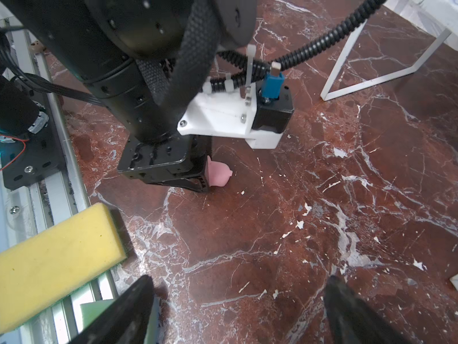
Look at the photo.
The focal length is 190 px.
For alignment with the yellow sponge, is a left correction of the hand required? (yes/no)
yes

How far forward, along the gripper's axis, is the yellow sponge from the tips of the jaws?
Measured along the approach axis, the fingertips are short of the yellow sponge by 8 centimeters.

